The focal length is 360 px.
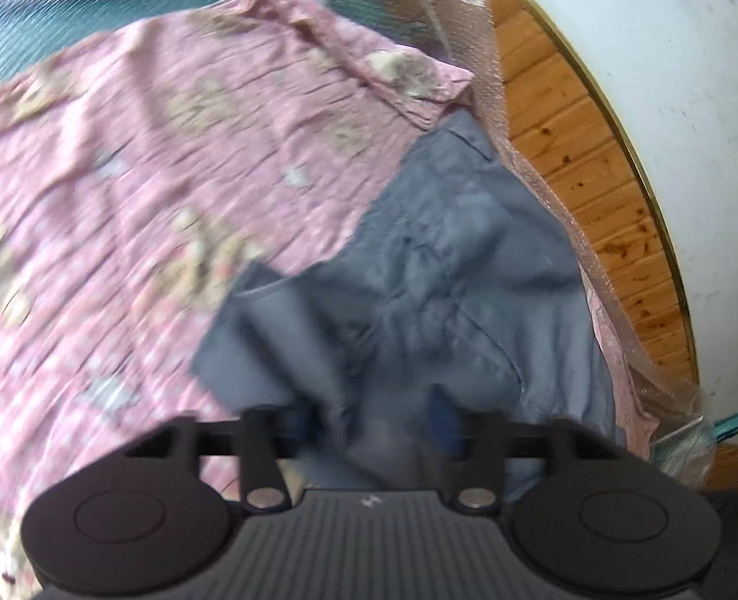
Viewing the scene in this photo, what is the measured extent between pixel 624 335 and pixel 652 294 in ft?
0.500

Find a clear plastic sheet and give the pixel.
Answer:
(675, 397)

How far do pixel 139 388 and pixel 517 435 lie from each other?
146mm

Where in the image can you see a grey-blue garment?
(418, 273)

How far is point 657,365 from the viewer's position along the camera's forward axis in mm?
785

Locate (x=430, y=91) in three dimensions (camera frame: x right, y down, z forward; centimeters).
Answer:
(8.1, -27.8, 40.8)

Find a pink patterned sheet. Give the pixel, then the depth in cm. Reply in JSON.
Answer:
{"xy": [156, 154], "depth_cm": 16.3}

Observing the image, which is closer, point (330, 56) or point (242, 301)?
point (242, 301)

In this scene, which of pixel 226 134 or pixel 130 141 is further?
pixel 226 134

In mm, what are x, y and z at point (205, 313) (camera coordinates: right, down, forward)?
(-80, 6, 160)

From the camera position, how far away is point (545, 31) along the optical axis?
1.290 ft

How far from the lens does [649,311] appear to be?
687 mm

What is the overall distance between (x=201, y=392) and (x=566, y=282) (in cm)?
35.9

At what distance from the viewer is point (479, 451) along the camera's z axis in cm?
7.5

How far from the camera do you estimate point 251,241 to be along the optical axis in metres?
0.192

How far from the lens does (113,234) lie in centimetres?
13.8

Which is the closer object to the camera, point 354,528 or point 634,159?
point 354,528

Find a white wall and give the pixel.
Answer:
(680, 106)

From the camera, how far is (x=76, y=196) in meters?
0.125

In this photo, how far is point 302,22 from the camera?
28.0 centimetres
